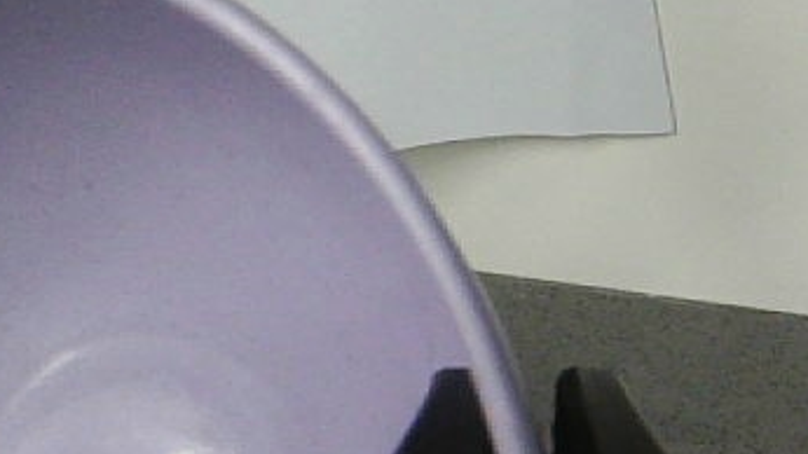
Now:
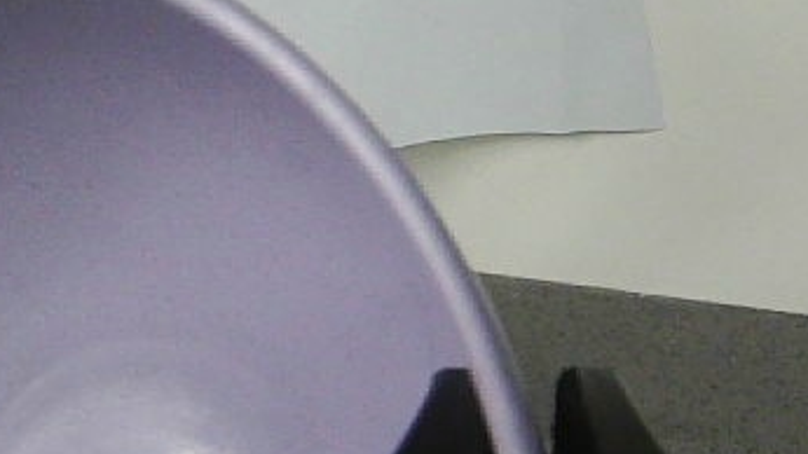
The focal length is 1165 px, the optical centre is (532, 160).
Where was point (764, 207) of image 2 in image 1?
[774, 208]
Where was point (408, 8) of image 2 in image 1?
[416, 8]
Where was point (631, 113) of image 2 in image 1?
[640, 114]
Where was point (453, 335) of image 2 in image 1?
moved
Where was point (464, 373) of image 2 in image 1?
on the gripper
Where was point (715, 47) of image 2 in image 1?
[725, 48]
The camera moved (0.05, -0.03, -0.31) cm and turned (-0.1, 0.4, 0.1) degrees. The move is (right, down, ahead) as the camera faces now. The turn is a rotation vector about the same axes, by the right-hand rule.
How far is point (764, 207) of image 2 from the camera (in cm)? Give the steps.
In image 1: (774, 208)
Lens distortion: small
Corrected for the turn = (774, 208) rotated by (0.1, -0.4, -0.1) degrees = (766, 205)
Disparity in x = 766 - 764 = 2 px, too small to triangulate
Depth ~ 60.0 cm
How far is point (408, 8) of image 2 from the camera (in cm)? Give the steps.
In image 1: (416, 8)
Lens distortion: small
Corrected for the turn = (416, 8) rotated by (0.1, -0.4, -0.1) degrees = (407, 6)
Disparity in y = 6 - 8 = -2 px, too small to triangulate
Depth ~ 58.1 cm
